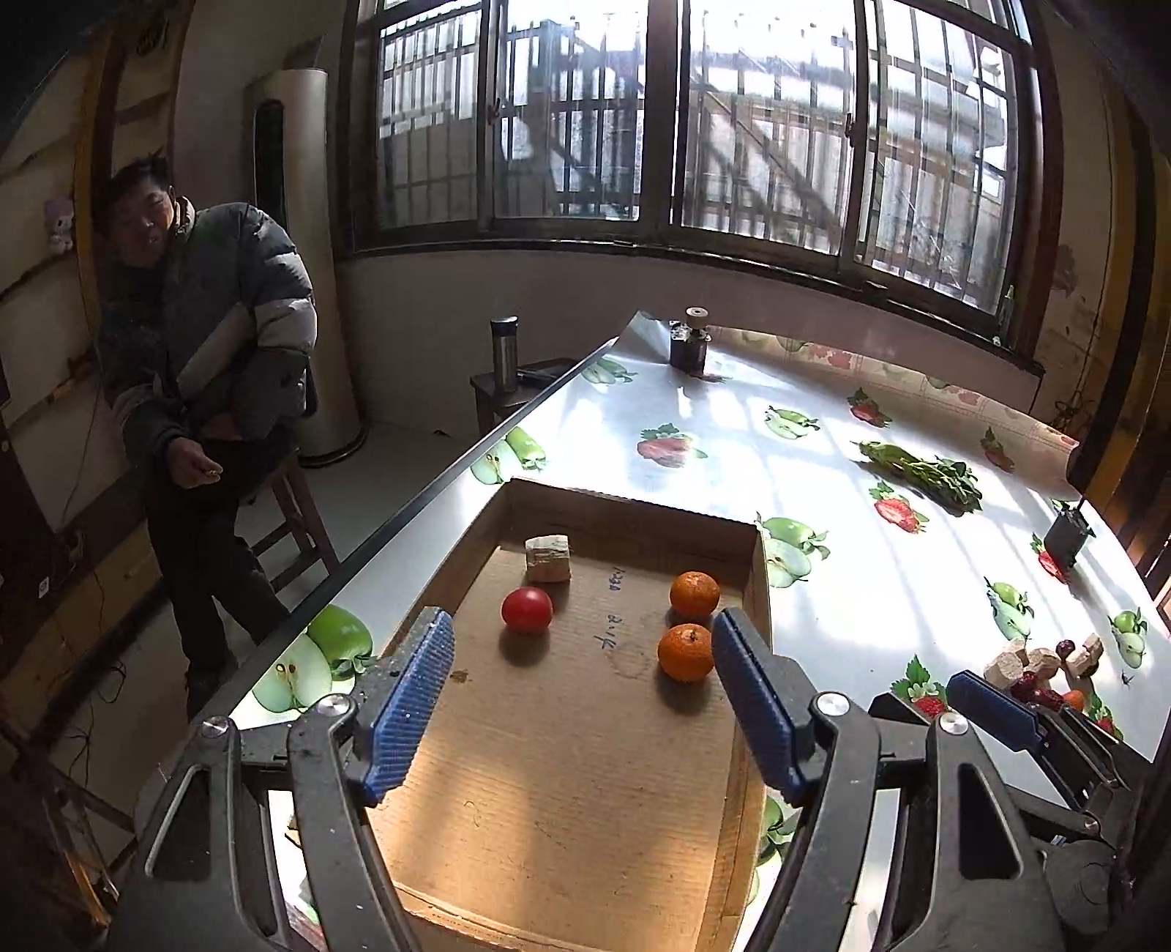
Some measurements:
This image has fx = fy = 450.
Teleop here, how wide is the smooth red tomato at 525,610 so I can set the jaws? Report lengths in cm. I'd say 3.3 cm.
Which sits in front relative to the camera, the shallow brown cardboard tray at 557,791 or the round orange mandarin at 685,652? The shallow brown cardboard tray is nearer.
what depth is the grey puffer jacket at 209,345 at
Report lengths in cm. Close to 61.6 cm.
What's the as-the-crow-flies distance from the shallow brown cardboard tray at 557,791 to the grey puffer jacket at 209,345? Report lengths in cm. They're about 94.3 cm apart.
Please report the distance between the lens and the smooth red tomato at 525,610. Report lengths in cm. 26.7 cm from the camera.
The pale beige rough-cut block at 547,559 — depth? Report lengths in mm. It's 296 mm away.
